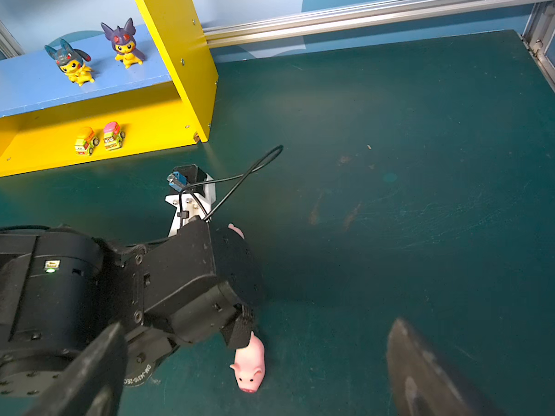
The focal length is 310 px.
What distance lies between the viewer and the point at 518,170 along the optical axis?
16.91 inches

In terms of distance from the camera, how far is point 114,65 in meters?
0.493

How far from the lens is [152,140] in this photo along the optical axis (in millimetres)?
574

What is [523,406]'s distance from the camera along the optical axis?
0.314 meters

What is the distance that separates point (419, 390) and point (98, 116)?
29.74 inches

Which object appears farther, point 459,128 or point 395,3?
point 395,3

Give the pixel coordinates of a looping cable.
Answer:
[241,178]

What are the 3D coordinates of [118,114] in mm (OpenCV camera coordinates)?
(-355, -194, 639)

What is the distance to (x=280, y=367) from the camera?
1.162 feet

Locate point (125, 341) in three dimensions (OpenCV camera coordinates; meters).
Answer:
(-0.047, 0.037, 0.095)

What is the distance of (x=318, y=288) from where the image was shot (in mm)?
390

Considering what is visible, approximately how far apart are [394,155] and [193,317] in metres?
0.379

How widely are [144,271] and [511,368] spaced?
0.339 metres

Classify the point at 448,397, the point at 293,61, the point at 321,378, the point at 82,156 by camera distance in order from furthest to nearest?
the point at 293,61
the point at 82,156
the point at 321,378
the point at 448,397

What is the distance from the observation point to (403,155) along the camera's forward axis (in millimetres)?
470

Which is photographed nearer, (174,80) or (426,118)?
(174,80)

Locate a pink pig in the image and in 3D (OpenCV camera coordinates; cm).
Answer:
(249, 365), at (-3.1, 14.8, 33.7)

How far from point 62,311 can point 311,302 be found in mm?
269

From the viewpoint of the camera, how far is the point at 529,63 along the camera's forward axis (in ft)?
1.727
